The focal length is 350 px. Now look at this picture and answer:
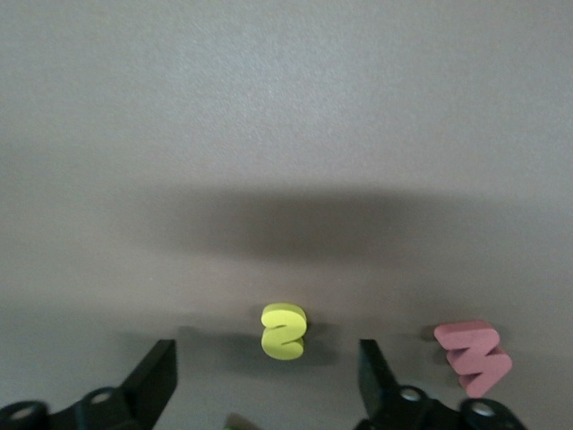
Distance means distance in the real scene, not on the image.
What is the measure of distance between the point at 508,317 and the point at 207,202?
14.3 cm

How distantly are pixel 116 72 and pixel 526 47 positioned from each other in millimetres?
162

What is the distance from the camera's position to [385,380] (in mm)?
118

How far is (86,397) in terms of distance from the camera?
0.350ft

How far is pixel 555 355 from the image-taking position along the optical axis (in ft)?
0.514

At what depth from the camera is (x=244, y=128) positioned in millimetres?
143

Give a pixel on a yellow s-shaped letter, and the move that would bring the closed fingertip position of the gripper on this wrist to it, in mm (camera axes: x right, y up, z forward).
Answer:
(284,331), offset (8, 12, -10)

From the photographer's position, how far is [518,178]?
0.465ft

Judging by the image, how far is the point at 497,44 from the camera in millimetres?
132

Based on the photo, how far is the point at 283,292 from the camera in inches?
6.17

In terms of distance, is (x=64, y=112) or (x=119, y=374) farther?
(x=119, y=374)

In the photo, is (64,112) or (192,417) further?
(192,417)

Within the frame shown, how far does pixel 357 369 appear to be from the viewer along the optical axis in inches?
6.42

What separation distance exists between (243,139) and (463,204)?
0.096 metres

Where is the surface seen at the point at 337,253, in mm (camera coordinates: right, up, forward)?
(21, -15, 152)

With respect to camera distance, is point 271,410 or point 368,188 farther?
point 271,410

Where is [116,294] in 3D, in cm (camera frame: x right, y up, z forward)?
(-8.0, -3.5, 16.1)

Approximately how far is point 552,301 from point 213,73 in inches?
6.89
